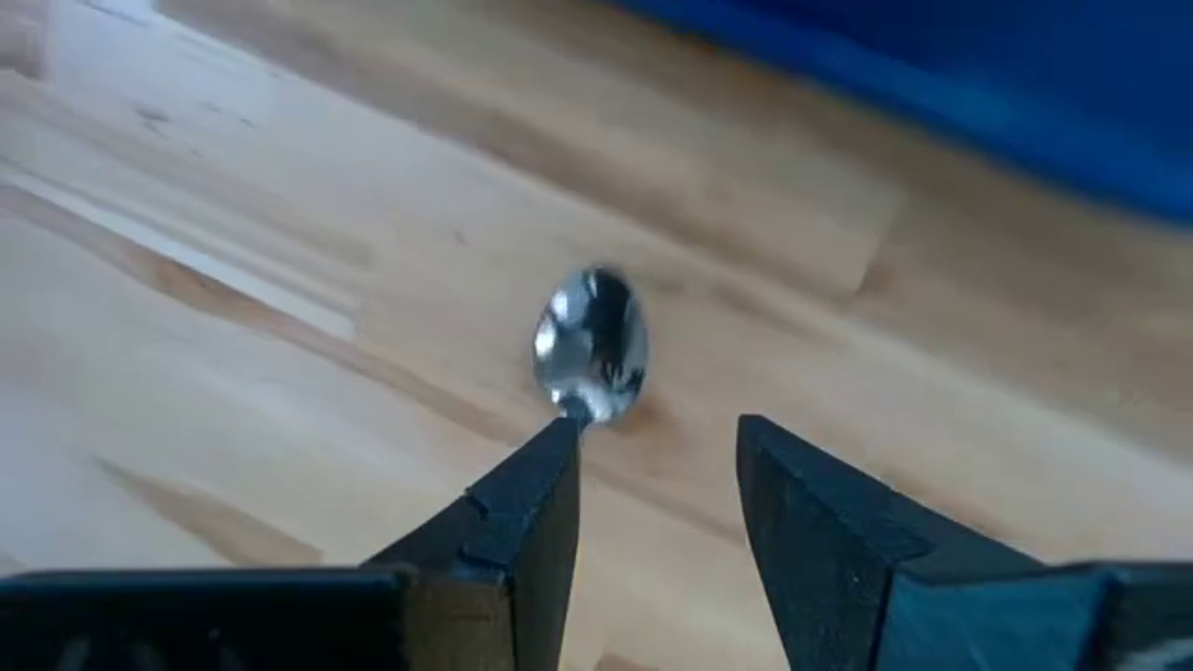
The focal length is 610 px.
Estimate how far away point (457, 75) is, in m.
0.21
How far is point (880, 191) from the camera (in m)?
0.20
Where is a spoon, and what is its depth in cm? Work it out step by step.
Location: (589, 334)
Endpoints: (590, 267), (590, 422)
Size in the image = 422 - 267 = 155 px
Physical size ≈ 5.8 cm
Depth = focal length × physical size / size in the image = 610 × 5.8 / 155 = 22.8 cm
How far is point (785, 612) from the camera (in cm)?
8.5
